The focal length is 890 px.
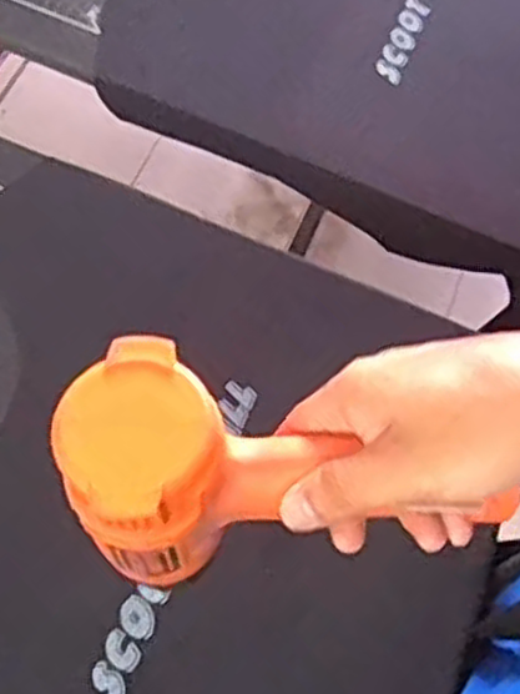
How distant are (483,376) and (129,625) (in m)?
0.312

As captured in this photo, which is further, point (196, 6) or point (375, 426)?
point (196, 6)

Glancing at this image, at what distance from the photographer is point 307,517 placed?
0.359 meters

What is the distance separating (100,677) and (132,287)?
9.38 inches

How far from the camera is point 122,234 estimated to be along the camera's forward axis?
2.038 feet

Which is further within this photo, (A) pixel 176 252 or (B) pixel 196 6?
(B) pixel 196 6

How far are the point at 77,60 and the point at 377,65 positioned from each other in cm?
24.2

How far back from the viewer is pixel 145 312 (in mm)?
612

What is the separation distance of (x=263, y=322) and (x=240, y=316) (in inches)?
0.66

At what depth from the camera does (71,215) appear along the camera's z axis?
627 millimetres

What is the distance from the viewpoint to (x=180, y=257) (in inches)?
24.32

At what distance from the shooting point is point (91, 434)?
1.090 feet

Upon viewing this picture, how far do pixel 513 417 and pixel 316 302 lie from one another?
291 millimetres

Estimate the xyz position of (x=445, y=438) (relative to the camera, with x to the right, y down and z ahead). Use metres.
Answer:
(0.069, 0.033, 0.333)

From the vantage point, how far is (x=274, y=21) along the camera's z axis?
2.366 ft

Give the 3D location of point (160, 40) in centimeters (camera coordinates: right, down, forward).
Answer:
(-8.2, -24.9, 69.8)

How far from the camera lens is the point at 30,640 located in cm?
55.7

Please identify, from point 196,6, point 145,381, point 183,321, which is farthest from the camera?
point 196,6

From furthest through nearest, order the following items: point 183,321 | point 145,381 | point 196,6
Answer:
point 196,6 → point 183,321 → point 145,381

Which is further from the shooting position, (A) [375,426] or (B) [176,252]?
(B) [176,252]

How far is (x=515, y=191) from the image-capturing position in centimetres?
68.7

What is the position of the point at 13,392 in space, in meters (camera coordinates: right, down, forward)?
(-0.161, 0.028, 0.594)

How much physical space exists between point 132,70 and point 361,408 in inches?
16.77
